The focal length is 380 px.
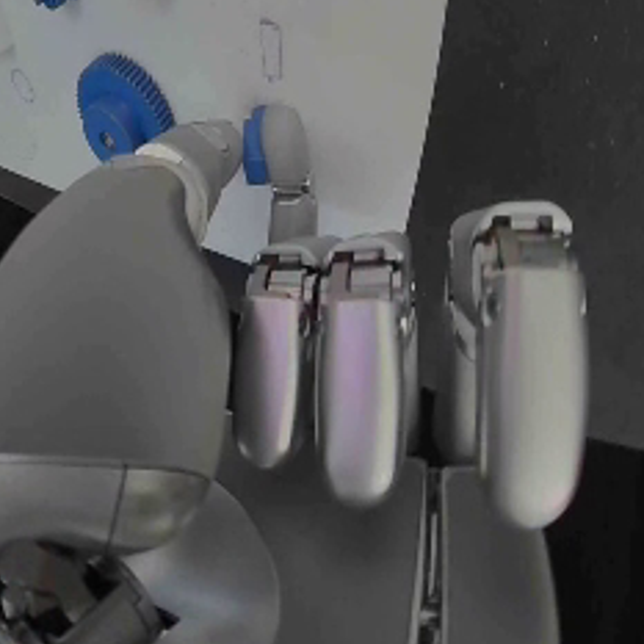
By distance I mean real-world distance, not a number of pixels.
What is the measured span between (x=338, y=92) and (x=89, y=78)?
11.7 cm

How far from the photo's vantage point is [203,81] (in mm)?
134

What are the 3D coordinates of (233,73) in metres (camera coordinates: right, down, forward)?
(-0.033, -0.077, 0.128)

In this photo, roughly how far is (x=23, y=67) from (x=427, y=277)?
9.89 inches

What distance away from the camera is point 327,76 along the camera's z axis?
0.121m

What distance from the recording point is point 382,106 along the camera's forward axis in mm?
125

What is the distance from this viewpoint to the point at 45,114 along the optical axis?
6.79 inches

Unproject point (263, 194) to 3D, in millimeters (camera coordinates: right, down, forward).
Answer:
(-27, -48, 170)

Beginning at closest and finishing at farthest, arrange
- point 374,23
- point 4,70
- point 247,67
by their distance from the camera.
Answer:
point 374,23 → point 247,67 → point 4,70

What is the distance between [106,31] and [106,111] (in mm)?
31

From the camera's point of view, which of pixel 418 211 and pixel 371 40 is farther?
pixel 418 211

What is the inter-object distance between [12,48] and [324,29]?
19.1 cm

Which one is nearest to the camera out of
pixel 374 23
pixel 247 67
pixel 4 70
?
pixel 374 23

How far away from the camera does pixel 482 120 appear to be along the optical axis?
12.2cm

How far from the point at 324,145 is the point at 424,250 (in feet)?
0.204

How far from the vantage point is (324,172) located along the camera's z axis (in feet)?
0.498

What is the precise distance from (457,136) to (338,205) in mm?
57

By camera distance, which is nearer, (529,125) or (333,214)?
(529,125)

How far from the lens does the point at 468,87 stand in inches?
4.51

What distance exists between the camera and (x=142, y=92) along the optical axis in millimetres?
133

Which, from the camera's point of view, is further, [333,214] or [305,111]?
[333,214]

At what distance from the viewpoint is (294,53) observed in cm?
11.7

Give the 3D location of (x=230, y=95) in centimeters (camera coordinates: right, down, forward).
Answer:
(-3.6, -7.3, 13.5)
